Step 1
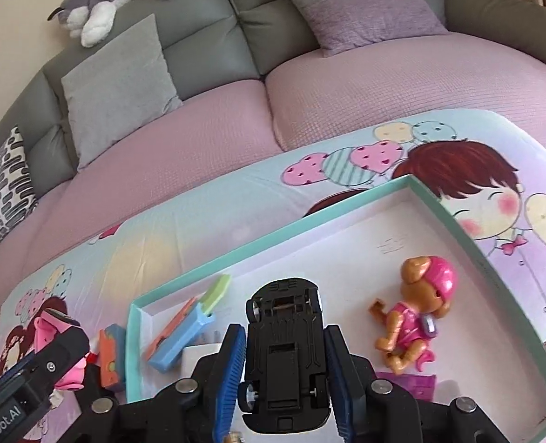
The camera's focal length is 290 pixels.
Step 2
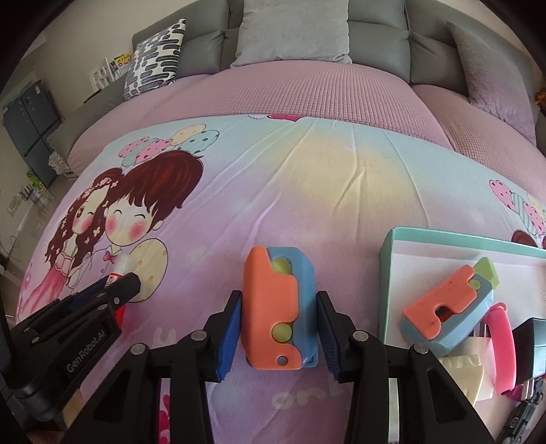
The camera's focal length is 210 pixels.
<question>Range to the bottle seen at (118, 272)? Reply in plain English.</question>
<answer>The range from the camera to the bottle seen at (118, 272) is 0.141 metres.</answer>
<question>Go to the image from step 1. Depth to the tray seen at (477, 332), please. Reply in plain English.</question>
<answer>The z-distance from the camera to the tray seen at (477, 332) is 0.148 metres.</answer>
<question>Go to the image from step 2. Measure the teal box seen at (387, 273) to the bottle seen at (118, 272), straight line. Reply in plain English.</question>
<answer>The estimated distance from the bottle seen at (118, 272) to the teal box seen at (387, 273) is 0.202 metres.</answer>
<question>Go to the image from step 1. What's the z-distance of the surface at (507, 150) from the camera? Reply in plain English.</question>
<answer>The surface at (507, 150) appears at a camera distance of 0.237 metres.</answer>
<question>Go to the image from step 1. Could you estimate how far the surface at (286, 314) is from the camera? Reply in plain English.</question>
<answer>The estimated depth of the surface at (286, 314) from the camera is 0.117 metres.</answer>
